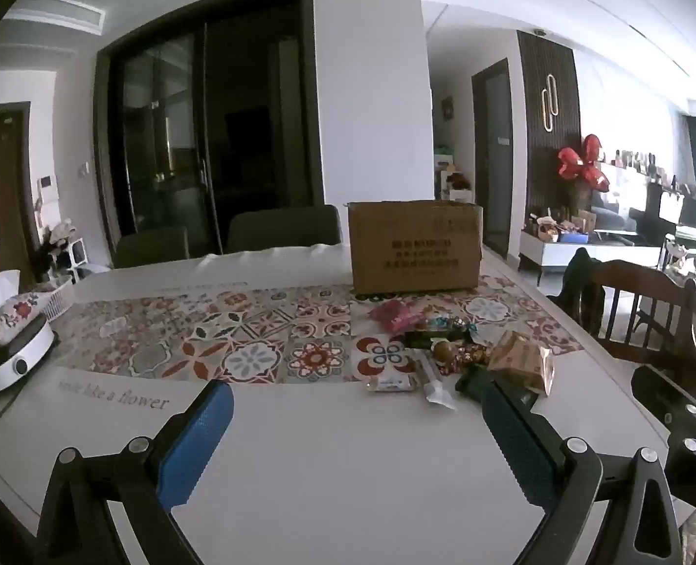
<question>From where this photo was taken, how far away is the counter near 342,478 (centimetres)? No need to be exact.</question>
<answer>Roughly 21 cm</answer>
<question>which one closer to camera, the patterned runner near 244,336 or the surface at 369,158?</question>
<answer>The patterned runner near 244,336</answer>
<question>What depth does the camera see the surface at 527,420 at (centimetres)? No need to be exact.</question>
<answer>Roughly 7 cm</answer>
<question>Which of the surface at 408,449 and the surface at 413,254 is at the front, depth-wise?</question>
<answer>The surface at 408,449</answer>
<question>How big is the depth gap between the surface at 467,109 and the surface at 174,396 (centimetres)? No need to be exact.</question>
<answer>Roughly 285 cm</answer>
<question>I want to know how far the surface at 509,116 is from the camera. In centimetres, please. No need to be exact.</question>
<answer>Roughly 230 cm</answer>
